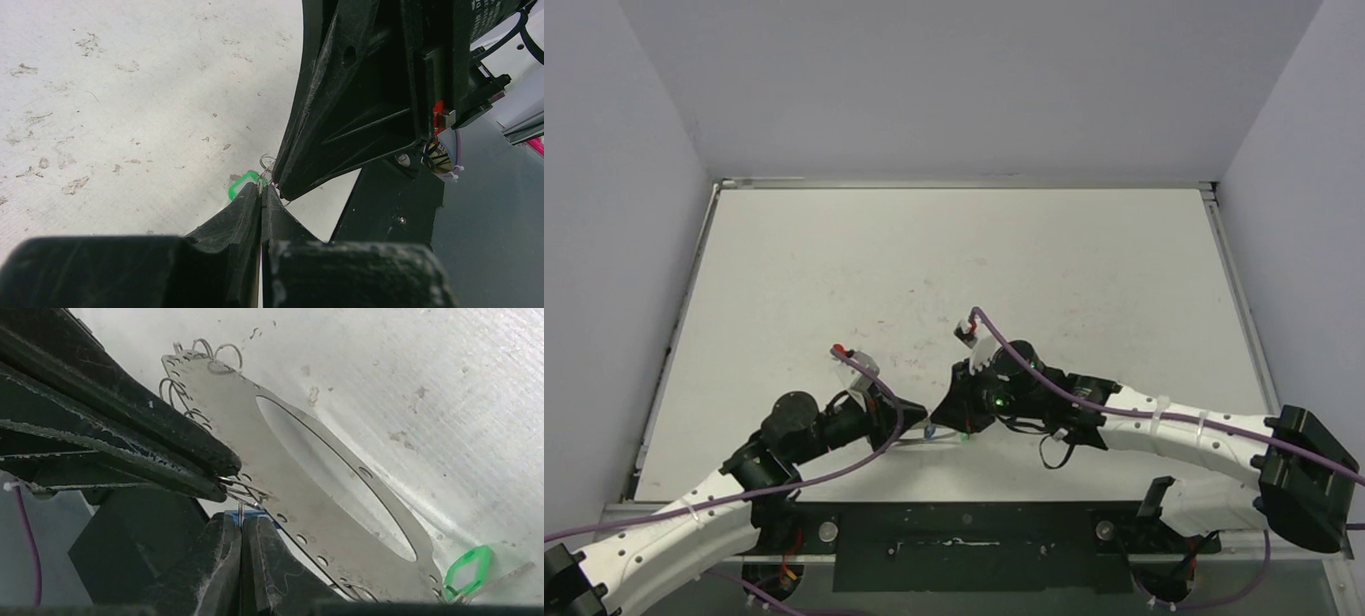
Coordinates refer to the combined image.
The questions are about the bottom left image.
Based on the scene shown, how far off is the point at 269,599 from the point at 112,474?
9.7 cm

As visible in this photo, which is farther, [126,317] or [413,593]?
[126,317]

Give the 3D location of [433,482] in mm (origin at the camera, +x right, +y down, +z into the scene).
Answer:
(82, 10, 247)

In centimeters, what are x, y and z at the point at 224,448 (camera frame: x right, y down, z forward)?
(-1.4, -0.4, 14.2)

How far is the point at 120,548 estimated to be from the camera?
365mm

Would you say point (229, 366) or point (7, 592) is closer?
point (229, 366)

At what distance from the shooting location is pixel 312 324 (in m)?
0.289

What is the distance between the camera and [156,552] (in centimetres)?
34.7

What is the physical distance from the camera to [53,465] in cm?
16.4

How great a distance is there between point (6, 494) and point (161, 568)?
22.8 cm

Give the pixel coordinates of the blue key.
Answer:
(234, 517)

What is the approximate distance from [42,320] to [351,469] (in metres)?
0.185

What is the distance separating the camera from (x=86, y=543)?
15.31 inches

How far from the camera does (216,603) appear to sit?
77 mm

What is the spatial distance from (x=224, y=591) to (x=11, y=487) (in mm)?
432

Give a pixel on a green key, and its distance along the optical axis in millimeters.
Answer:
(466,571), 234 millimeters

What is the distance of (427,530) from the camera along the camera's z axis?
0.811 feet

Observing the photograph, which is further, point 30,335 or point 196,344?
point 196,344

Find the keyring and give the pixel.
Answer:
(227, 405)

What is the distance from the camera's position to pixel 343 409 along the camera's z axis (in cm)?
27.6
